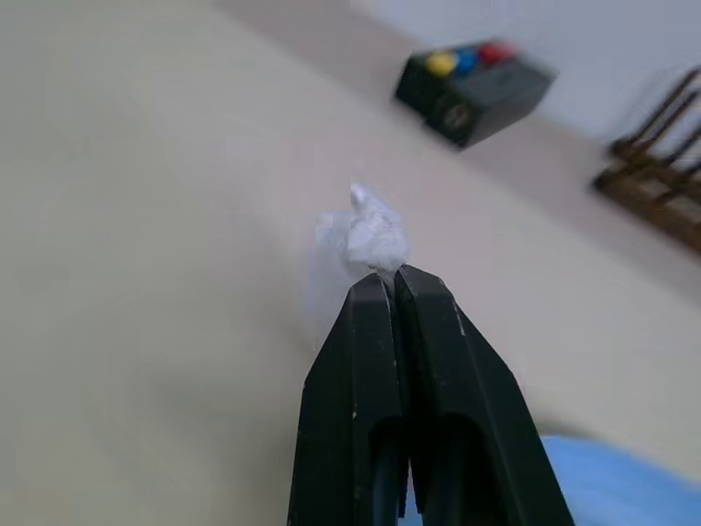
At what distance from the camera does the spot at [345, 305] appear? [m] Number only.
0.083
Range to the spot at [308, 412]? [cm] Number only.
6.2
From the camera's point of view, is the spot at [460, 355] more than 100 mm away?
No.
